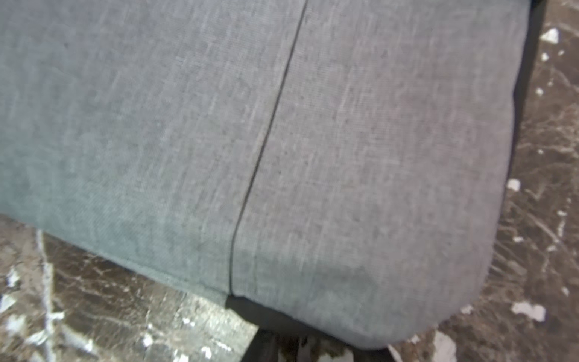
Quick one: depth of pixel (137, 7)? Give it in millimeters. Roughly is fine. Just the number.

84

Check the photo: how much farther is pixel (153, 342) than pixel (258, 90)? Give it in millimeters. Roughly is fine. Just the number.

36

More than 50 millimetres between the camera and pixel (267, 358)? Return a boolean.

True

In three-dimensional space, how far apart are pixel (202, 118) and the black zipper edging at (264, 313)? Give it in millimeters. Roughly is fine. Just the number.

55

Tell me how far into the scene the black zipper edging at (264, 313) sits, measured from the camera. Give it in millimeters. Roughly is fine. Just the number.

73

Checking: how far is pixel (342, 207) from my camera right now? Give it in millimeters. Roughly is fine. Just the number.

67

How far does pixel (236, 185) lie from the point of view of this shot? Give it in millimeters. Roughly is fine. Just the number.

71

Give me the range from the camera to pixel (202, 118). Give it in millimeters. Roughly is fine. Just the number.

76

